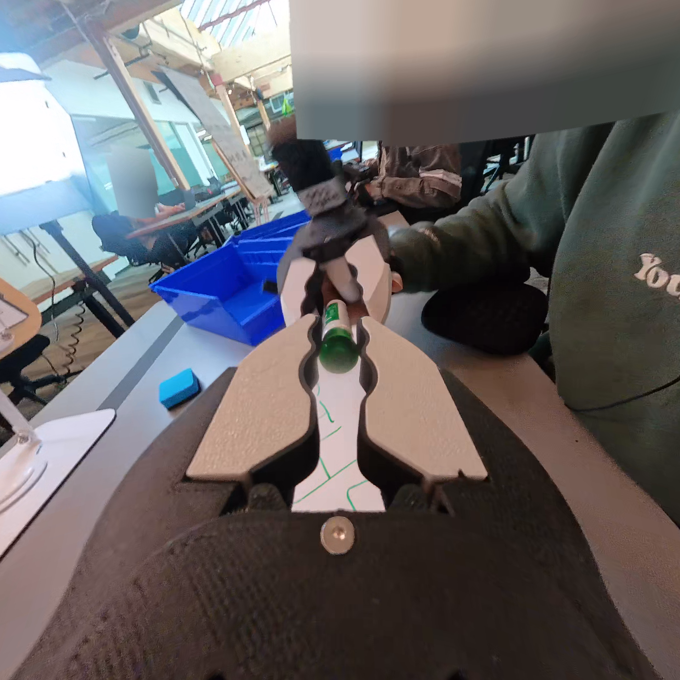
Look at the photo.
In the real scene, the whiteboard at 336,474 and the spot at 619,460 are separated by two hundred six millimetres, point to point.
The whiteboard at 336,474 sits two hundred fifty-two millimetres from the camera.
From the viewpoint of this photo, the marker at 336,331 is one hundred thirty-one millimetres away.
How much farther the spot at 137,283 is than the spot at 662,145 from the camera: four thousand two hundred fifty-seven millimetres.
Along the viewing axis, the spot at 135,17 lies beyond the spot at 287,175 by three thousand five hundred three millimetres.
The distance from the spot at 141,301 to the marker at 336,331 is four thousand three hundred forty-one millimetres.
